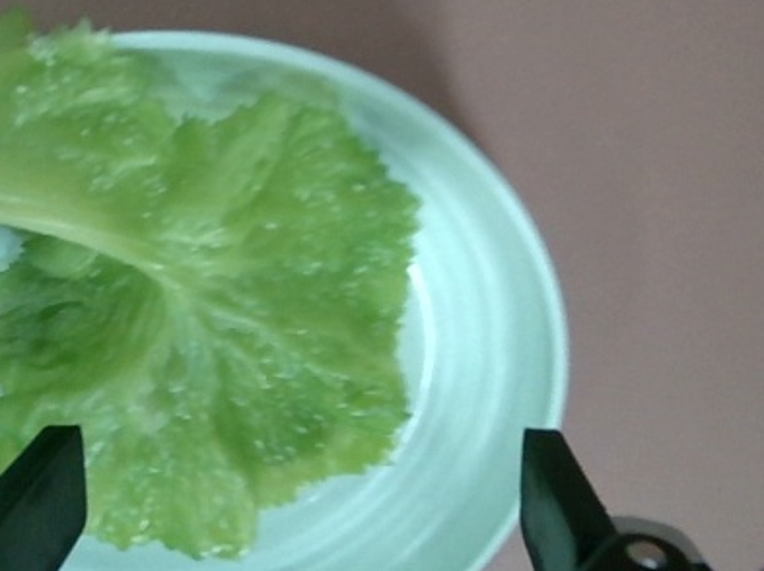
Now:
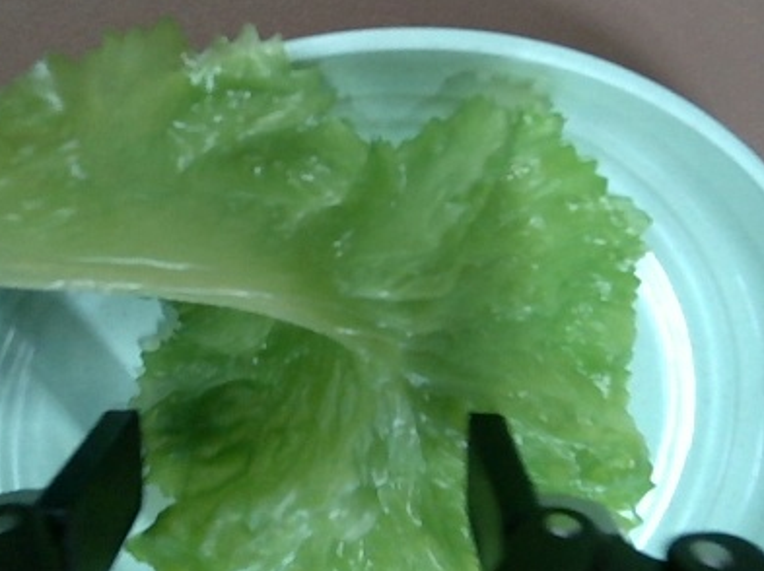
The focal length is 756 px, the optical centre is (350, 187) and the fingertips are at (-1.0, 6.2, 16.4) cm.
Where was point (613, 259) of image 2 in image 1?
[391, 232]
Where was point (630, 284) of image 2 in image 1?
[405, 254]
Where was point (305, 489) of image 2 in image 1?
[110, 388]
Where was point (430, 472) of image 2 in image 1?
[226, 390]
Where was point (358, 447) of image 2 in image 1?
[156, 358]
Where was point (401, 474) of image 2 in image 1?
[199, 388]
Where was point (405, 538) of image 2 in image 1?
[199, 440]
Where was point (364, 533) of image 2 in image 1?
[158, 429]
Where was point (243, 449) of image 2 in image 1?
[70, 358]
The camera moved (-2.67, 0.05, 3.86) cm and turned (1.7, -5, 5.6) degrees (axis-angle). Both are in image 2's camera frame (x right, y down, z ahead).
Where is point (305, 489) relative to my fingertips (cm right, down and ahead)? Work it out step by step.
Match in image 1: (110, 388)
Lens distortion: small
Corrected for the turn = (110, 388) rotated by (-1.7, 5, -5.6) degrees = (200, 426)
Disparity in x = 200 - 305 = -105 px
Pixels from centre = 200 - 350 = -150 px
Depth = (focal length * move right - pixels from centre * move ahead) / disparity = (756 * (-2.67) - (-150) * 3.86) / (-105) = (-2018.52 - (-579)) / (-105) = -1439.52 / (-105) = 13.7 cm
Right of the camera = (x - centre x) * depth / focal length = (305 - 350) * 13.7 / 756 = -0.8 cm
Down from the camera = (y - centre y) * depth / focal length = (489 - 187) * 13.7 / 756 = 5.5 cm
From the fingertips = (right, down, depth) - fingertips = (-0.8, 5.5, 13.7) - (-1.0, 6.2, 16.4) = (0.2, -0.7, -2.7) cm
Between the fingers? maybe
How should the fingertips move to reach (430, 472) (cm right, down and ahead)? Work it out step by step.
Match in image 1: (226, 390)
Lens distortion: small
Corrected for the turn = (226, 390) rotated by (-1.7, 5, -5.6) degrees = (313, 420)
Disparity in x = 313 - 430 = -117 px
Pixels from centre = 313 - 350 = -37 px
Depth = (focal length * move right - pixels from centre * move ahead) / disparity = (756 * (-2.67) - (-37) * 3.86) / (-117) = (-2018.52 - (-142.82)) / (-117) = -1875.7 / (-117) = 16.0 cm
Right of the camera = (x - centre x) * depth / focal length = (430 - 350) * 16.0 / 756 = 1.7 cm
Down from the camera = (y - centre y) * depth / focal length = (472 - 187) * 16.0 / 756 = 6.0 cm
From the fingertips = (right, down, depth) - fingertips = (1.7, 6.0, 16.0) - (-1.0, 6.2, 16.4) = (2.7, -0.2, -0.4) cm
Between the fingers? maybe
